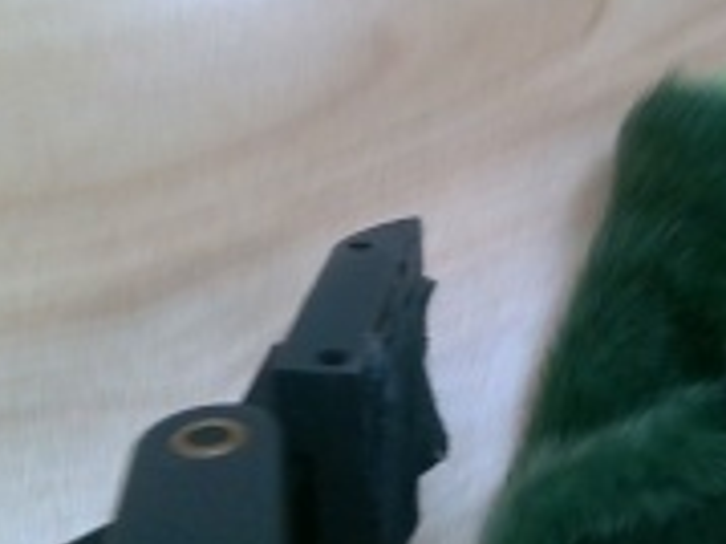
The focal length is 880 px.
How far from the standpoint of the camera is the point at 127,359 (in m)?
0.12

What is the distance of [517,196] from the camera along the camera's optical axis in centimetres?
13.9

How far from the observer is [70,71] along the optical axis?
144mm

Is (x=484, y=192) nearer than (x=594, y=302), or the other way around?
(x=594, y=302)

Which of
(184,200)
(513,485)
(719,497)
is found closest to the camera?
(719,497)

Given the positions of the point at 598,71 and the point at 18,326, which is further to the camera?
the point at 598,71

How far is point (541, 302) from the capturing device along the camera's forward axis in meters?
0.13

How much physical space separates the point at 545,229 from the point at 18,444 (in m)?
0.08

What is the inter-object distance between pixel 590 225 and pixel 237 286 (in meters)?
0.06

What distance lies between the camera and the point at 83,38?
0.482 feet

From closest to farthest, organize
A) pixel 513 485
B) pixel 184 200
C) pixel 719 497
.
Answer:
pixel 719 497 → pixel 513 485 → pixel 184 200

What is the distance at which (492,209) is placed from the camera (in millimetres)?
138

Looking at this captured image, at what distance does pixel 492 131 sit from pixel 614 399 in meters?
0.06

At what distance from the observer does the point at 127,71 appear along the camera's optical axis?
145mm

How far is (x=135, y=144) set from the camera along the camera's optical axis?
13.9 centimetres

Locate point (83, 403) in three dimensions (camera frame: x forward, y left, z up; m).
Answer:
(0.121, 0.036, -0.017)

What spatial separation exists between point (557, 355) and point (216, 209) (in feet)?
0.18

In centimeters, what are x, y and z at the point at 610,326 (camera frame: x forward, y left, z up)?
(10.9, -3.2, -0.7)

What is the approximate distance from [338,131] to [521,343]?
4.5 centimetres

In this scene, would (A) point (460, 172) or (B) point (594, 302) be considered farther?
(A) point (460, 172)

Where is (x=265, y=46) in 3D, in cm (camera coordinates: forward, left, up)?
(14.9, 1.5, 3.7)

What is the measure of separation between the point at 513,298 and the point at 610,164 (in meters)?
0.03

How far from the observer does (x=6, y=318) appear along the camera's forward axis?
126mm
